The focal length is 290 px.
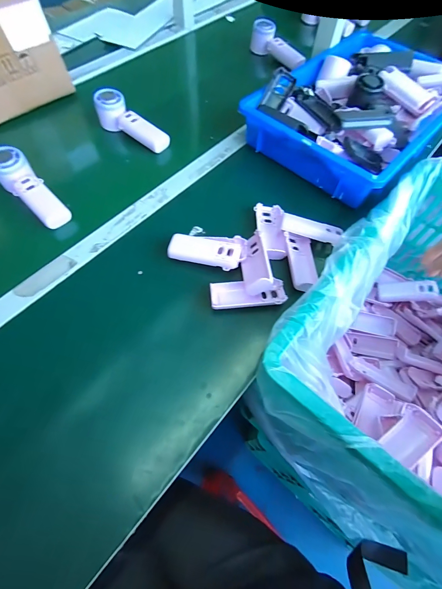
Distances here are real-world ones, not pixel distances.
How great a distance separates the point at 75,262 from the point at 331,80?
59.5 centimetres

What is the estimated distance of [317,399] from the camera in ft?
0.978

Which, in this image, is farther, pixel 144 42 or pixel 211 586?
pixel 144 42

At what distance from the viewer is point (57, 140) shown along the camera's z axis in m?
0.691

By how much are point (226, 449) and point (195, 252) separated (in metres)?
0.813

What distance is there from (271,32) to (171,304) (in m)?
0.783

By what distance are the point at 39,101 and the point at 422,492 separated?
2.925 feet

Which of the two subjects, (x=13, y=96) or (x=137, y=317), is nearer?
(x=13, y=96)

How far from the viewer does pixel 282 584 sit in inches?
15.11

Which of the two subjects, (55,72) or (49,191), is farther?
(55,72)

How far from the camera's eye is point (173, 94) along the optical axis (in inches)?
34.52

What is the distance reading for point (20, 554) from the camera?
676 millimetres

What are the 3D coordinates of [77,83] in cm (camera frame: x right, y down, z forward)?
(-32.4, -47.5, 65.0)

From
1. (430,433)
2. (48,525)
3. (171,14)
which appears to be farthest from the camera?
(171,14)

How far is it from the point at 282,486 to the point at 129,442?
504mm

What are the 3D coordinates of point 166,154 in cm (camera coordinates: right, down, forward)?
(-11.0, -28.3, 58.5)

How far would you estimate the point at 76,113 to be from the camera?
0.686m

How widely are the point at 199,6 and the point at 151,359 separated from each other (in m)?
1.046

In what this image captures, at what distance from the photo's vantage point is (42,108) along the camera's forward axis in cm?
62.7

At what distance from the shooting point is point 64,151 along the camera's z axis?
0.719 metres

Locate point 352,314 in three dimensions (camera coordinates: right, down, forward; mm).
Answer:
(181, 27, 397)

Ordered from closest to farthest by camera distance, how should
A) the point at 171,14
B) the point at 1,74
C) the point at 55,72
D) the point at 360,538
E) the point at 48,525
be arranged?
1. the point at 360,538
2. the point at 1,74
3. the point at 55,72
4. the point at 48,525
5. the point at 171,14

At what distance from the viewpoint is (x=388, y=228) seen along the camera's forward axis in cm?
41.6
